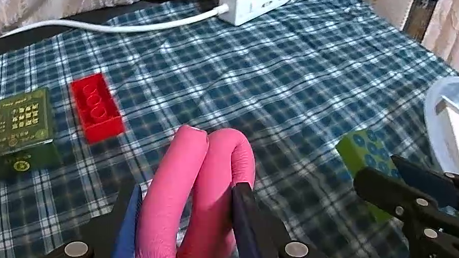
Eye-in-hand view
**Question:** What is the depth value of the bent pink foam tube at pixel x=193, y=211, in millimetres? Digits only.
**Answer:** 117

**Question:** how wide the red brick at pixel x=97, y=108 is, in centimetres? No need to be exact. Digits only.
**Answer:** 3

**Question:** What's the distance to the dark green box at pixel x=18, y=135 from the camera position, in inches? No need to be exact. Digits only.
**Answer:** 8

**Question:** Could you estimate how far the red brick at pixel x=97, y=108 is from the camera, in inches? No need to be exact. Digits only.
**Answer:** 10

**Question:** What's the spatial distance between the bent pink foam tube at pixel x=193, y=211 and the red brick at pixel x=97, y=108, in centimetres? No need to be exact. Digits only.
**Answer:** 16

